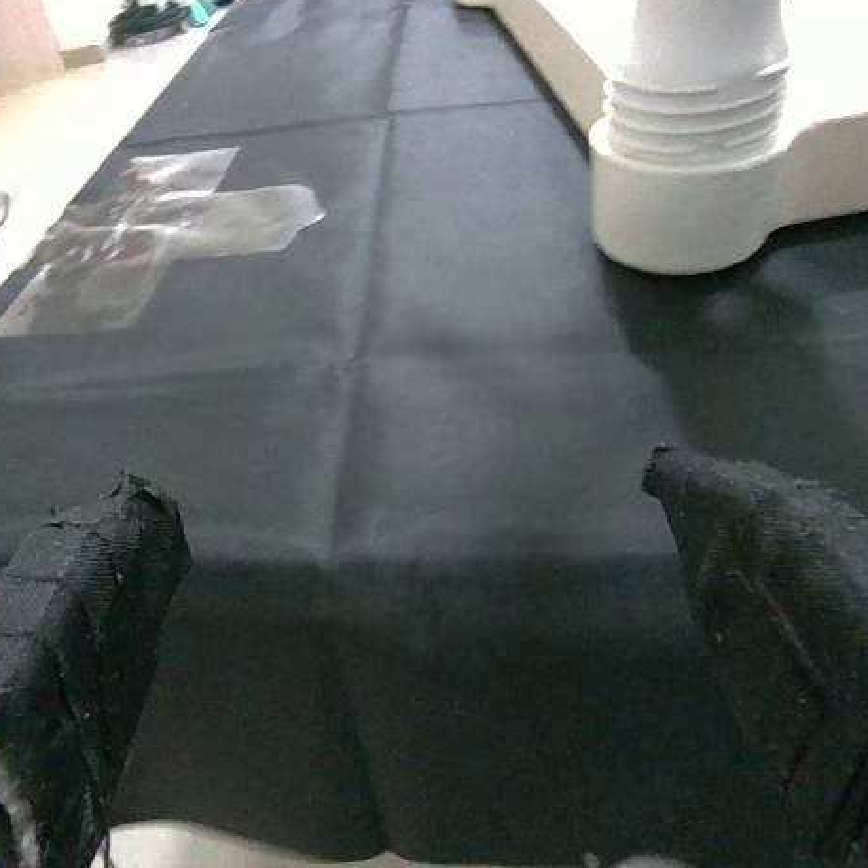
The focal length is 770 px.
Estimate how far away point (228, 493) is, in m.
0.22
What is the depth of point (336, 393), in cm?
24.2
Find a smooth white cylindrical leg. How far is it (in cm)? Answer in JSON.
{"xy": [687, 148], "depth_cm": 23.3}
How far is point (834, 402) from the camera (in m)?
0.20
